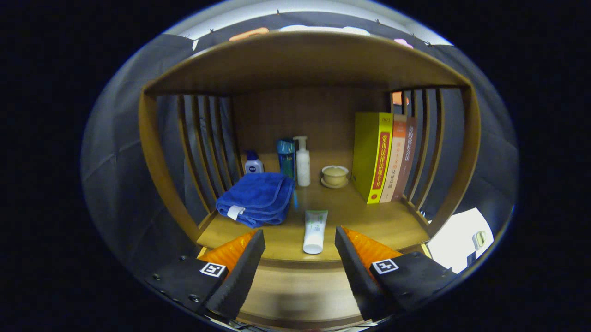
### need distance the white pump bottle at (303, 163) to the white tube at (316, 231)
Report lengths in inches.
About 10.9 in

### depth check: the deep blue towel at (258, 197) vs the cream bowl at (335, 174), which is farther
The cream bowl

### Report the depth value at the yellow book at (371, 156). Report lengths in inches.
About 14.2 in

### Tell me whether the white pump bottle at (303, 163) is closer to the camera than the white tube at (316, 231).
No

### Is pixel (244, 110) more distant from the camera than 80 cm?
No

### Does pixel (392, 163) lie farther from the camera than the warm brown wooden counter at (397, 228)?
Yes

